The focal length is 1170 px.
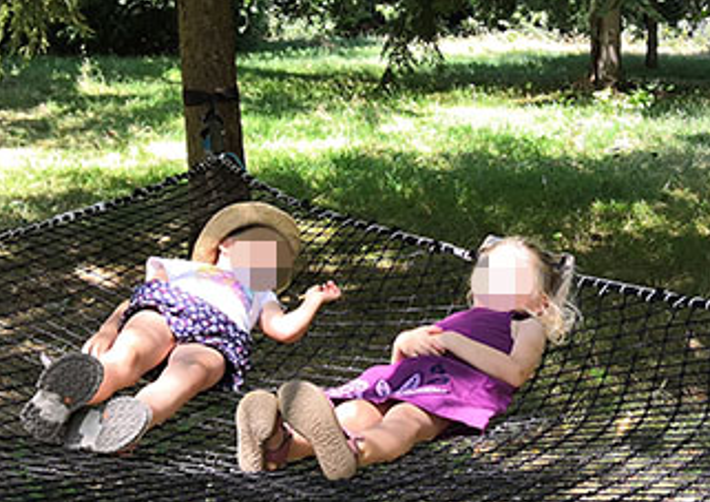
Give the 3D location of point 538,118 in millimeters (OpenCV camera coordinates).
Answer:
(1471, -1064, 9344)

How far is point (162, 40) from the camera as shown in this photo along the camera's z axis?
658 inches

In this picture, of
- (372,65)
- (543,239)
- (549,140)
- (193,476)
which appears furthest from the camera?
(372,65)

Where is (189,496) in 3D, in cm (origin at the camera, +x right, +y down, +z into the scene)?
(-32, 47, 227)

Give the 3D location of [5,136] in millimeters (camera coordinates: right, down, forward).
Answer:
(-2445, -806, 8195)

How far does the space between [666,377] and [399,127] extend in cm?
530

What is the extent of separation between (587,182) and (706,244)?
140cm

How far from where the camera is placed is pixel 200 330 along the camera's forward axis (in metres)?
2.83

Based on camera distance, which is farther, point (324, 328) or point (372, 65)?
point (372, 65)

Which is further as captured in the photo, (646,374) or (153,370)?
(646,374)

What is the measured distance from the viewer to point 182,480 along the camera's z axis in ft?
7.88

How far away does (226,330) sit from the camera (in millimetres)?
2859

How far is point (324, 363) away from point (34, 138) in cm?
552

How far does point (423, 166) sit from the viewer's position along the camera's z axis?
690 cm

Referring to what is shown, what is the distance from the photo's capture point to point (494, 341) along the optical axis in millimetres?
2685

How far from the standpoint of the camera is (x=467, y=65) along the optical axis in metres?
13.9

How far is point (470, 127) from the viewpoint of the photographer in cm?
870

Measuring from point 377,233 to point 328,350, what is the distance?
40 centimetres

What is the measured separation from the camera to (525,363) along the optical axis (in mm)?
2690

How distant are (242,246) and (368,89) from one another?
7.76m

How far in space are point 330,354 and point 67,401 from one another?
0.91 m

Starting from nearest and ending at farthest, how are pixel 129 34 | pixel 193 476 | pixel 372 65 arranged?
pixel 193 476 < pixel 372 65 < pixel 129 34

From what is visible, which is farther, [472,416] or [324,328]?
[324,328]
